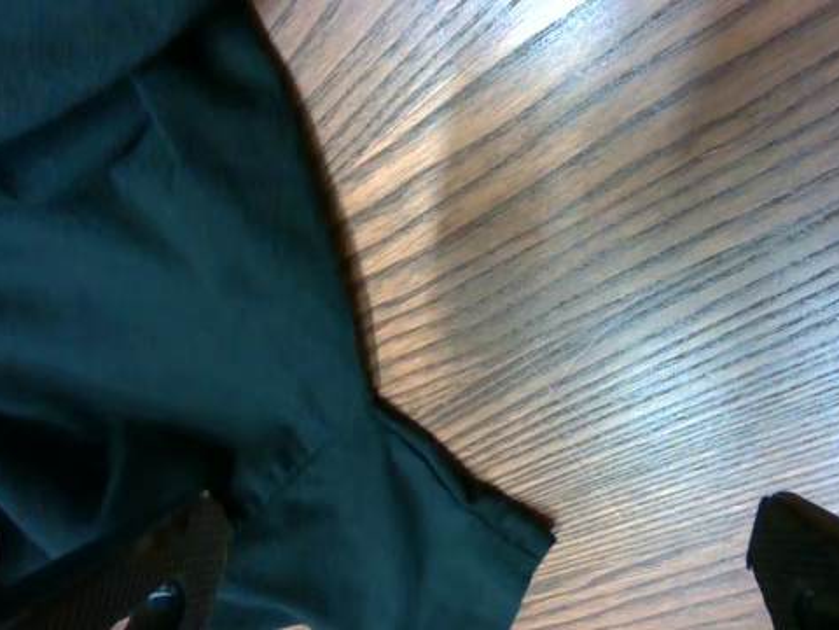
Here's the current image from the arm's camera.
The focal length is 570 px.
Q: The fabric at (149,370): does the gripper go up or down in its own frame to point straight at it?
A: down
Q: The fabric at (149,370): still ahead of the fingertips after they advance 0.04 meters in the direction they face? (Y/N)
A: Y
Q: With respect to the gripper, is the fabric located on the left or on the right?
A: left
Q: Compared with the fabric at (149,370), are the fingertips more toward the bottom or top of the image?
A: bottom
